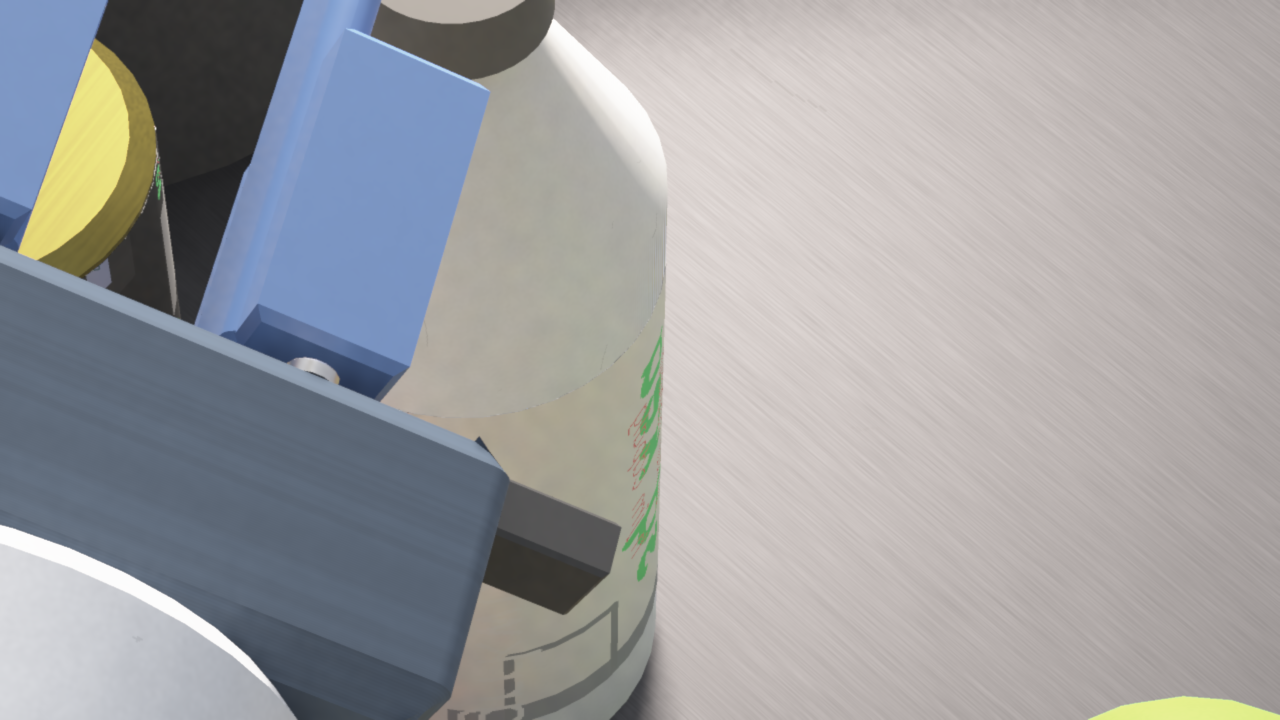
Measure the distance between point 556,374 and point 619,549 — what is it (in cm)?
6.4

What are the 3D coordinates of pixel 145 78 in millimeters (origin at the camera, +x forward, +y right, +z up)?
(780, -94, 54)

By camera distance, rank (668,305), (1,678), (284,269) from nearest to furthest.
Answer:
(1,678)
(284,269)
(668,305)

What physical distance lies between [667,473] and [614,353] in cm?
12.5

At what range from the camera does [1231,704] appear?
0.67m

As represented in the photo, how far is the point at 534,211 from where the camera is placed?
62.1 cm

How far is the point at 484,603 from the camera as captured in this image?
0.69 m

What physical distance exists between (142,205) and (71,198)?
12 mm

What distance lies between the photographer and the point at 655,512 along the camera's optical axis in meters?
0.71

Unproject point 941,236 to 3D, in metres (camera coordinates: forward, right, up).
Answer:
(0.804, 0.059, 0.024)

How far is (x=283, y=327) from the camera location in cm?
36.5

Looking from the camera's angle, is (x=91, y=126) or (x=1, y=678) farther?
(x=91, y=126)

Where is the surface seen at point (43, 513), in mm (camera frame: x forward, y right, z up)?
(339, -49, -13)

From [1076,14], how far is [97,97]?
0.25 metres

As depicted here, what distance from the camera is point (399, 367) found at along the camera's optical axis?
1.206 feet

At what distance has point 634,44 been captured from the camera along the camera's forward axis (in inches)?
32.74

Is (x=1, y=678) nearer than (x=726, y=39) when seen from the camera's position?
Yes

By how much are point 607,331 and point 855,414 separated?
0.15m

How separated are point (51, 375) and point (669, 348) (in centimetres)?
44.6

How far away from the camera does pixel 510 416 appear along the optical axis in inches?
25.36

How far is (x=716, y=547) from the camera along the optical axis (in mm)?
760

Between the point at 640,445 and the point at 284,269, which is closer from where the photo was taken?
the point at 284,269

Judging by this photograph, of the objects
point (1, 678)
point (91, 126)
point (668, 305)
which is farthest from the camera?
point (668, 305)
